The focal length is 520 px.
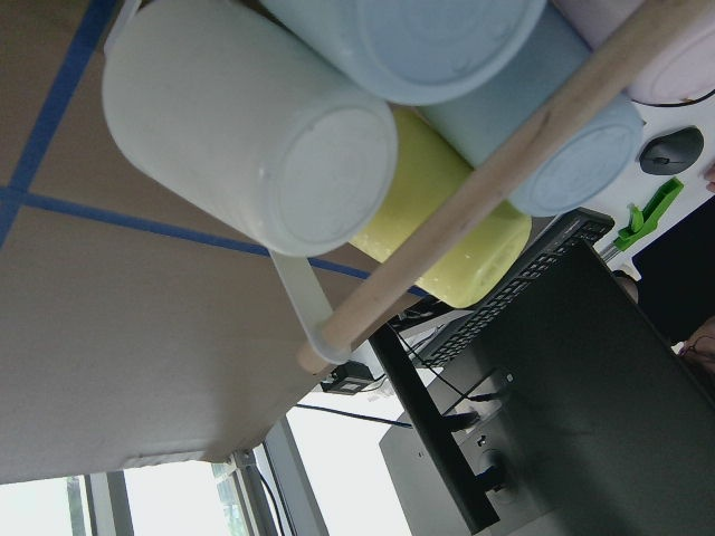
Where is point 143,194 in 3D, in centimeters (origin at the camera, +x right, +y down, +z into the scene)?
(-13.7, -4.5, 32.9)

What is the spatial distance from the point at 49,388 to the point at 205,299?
159 millimetres

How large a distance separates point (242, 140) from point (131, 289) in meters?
0.294

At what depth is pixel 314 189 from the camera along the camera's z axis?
15.1 cm

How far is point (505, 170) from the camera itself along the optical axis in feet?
0.520

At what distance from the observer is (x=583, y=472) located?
1.796 ft

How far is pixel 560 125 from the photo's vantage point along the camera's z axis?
149mm

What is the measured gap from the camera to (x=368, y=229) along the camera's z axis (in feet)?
0.807

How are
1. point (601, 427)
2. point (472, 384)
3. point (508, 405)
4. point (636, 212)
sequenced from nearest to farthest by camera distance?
point (601, 427)
point (508, 405)
point (472, 384)
point (636, 212)

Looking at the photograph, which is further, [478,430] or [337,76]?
[478,430]

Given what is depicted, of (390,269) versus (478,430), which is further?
(478,430)

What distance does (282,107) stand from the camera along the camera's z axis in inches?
5.38

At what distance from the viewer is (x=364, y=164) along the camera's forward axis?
0.519 feet

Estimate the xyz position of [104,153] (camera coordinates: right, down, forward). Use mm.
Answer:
(-145, -64, 295)

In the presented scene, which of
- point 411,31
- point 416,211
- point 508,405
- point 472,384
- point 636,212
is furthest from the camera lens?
point 636,212

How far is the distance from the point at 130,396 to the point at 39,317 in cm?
16.4

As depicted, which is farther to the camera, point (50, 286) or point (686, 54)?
point (50, 286)

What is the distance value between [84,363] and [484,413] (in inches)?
18.73

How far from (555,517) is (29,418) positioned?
1.800 ft

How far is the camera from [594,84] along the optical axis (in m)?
0.142

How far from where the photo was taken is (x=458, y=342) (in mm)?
872

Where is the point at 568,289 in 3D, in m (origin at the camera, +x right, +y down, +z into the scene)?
(0.236, 0.027, 0.583)

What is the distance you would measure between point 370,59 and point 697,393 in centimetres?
48.7
